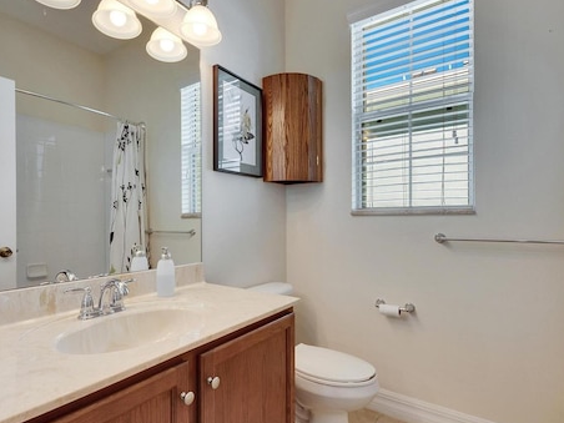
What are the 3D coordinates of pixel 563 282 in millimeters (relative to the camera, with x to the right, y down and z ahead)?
(1233, 317, 1557)

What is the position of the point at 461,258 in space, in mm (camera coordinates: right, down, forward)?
(901, 244, 1756)

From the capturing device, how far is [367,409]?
6.47 ft

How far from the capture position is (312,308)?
85.3 inches

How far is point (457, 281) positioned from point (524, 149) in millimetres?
697

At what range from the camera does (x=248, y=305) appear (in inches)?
48.6

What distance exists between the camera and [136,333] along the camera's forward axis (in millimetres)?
1117

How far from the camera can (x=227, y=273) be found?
1.78 meters

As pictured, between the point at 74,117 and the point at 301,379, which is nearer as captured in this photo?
the point at 74,117

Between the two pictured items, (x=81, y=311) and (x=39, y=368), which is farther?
(x=81, y=311)

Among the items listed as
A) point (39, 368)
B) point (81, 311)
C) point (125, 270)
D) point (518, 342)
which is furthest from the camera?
point (518, 342)

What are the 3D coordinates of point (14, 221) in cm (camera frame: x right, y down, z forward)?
(-84, 3, 98)

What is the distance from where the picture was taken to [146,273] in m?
1.36

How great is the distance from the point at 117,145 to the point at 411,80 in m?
1.56

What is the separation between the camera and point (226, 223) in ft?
5.87

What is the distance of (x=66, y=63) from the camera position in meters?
1.14

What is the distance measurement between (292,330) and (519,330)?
113cm

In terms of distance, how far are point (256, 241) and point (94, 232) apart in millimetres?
965

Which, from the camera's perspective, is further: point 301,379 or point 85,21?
point 301,379

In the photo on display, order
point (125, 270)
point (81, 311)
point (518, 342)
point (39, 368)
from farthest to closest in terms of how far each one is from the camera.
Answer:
point (518, 342)
point (125, 270)
point (81, 311)
point (39, 368)

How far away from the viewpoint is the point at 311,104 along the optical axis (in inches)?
79.9

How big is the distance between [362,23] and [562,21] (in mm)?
926

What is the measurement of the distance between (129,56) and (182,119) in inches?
13.3
